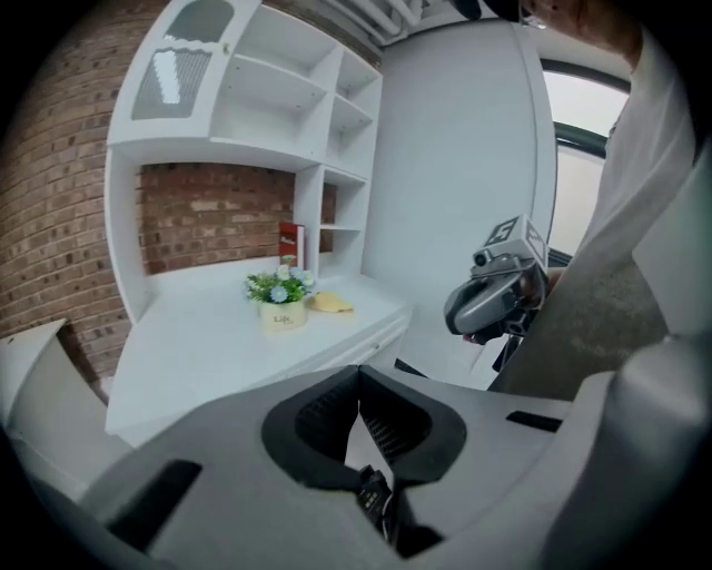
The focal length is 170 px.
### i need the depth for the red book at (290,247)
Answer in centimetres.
70.0

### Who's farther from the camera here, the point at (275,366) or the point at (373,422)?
point at (275,366)

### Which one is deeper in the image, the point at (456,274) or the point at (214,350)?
point at (456,274)

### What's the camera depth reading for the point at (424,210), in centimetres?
88.2

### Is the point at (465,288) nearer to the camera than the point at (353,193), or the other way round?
point at (465,288)

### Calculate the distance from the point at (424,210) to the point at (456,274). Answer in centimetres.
40.3

